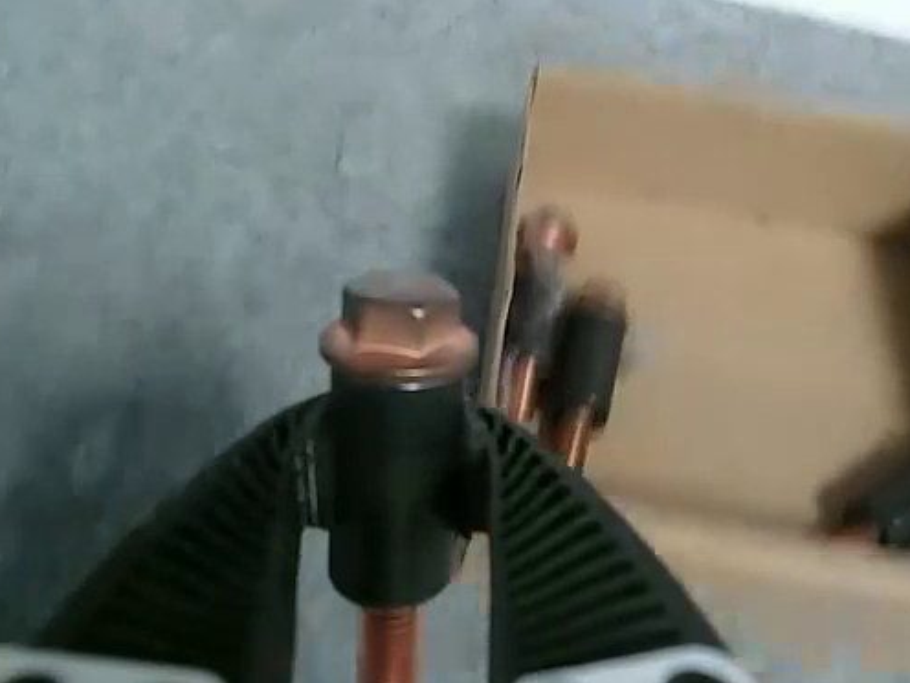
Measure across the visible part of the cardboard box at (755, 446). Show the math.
Actual span ~ 16.6 cm
Edges: (726, 626), (809, 115)
Span in pixels = sqrt((809 - 726)**2 + (626 - 115)**2) = 518 px
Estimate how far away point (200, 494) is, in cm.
10.0
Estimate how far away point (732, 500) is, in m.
0.24
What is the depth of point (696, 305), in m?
0.29
